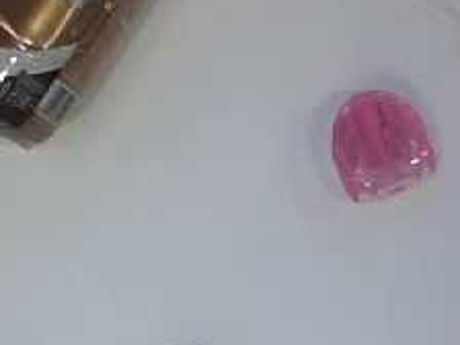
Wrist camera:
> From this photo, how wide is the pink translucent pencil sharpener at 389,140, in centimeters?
3.8 cm
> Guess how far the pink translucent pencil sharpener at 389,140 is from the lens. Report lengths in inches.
15.3 in
